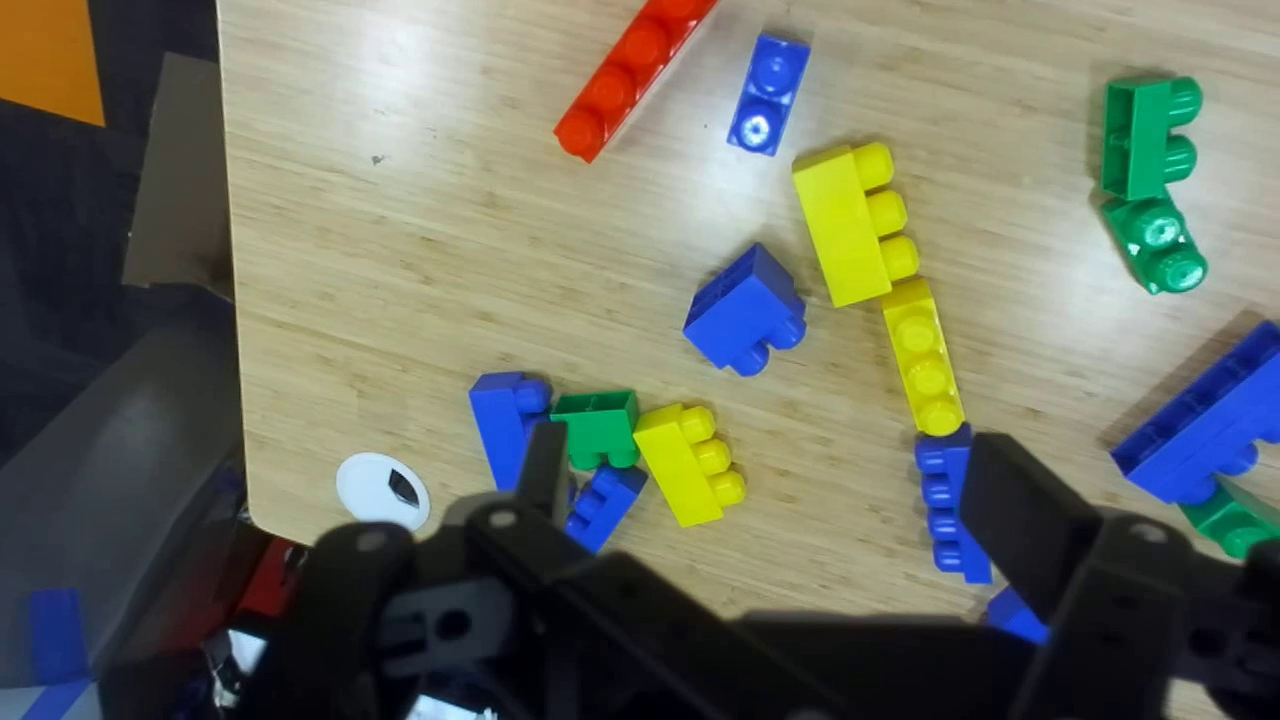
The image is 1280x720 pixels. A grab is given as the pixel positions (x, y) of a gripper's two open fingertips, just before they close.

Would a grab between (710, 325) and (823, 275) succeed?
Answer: No

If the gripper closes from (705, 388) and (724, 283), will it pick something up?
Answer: No

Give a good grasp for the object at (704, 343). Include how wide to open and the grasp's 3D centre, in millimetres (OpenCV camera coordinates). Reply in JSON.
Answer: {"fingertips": [[708, 275], [786, 355]], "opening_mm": 78, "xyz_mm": [75, -33, 503]}

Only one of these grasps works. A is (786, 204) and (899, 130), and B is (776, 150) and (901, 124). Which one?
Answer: A

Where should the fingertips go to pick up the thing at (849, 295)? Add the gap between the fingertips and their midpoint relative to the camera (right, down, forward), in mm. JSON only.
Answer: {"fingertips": [[799, 235], [919, 196]], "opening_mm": 79, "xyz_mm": [144, -97, 483]}

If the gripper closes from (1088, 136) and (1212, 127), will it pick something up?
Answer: Yes

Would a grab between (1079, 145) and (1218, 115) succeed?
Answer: Yes

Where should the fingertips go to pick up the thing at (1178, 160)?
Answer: [[1087, 141], [1209, 120]]

